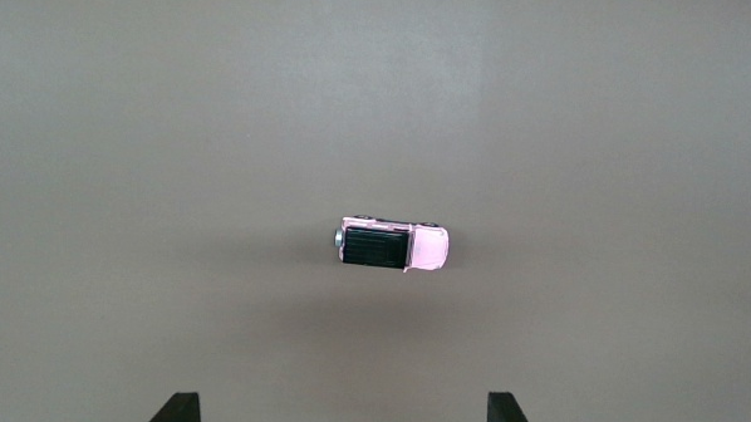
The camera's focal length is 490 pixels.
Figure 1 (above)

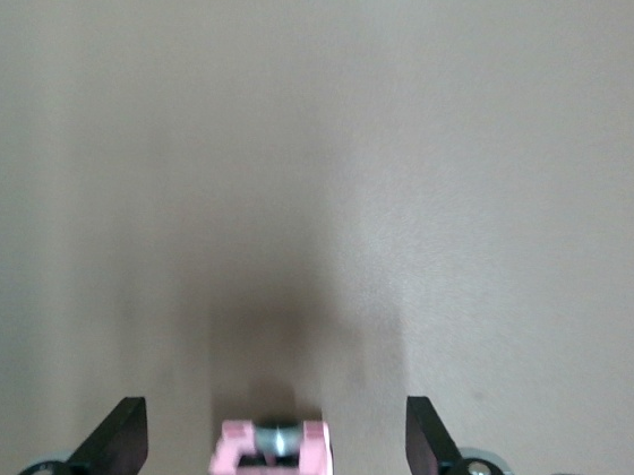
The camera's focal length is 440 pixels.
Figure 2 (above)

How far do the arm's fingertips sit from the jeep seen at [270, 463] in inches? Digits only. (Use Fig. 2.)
1.1
